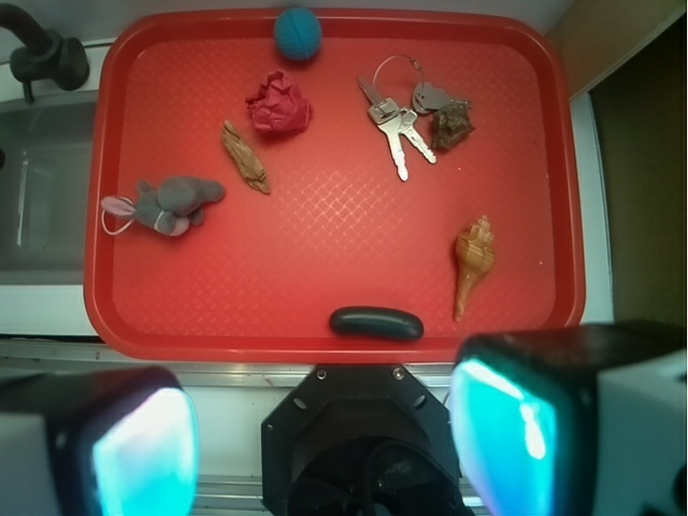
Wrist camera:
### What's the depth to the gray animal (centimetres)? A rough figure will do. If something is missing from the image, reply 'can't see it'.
26 centimeters

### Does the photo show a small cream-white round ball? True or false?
false

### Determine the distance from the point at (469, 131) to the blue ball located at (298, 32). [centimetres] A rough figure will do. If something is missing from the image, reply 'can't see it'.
16 centimeters

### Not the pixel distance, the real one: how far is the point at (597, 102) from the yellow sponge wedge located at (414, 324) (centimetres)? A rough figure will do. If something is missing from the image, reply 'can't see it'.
can't see it

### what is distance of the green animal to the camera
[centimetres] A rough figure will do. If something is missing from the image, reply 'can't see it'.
can't see it

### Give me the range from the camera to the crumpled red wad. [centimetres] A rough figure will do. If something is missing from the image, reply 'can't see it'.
26 centimeters

